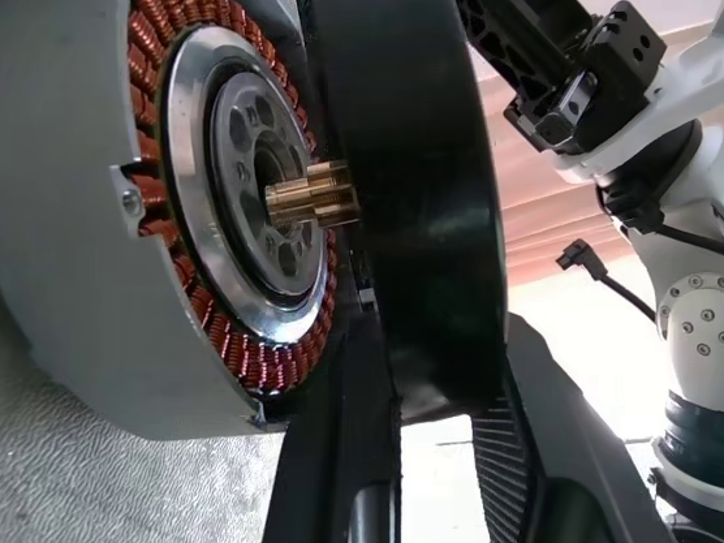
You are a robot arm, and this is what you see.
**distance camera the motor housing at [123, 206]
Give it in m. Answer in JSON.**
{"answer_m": 0.068}

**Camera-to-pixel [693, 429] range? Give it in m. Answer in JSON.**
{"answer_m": 0.232}

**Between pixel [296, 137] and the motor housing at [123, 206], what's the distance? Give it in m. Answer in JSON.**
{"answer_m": 0.065}

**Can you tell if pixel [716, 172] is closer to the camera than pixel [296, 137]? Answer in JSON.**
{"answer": false}

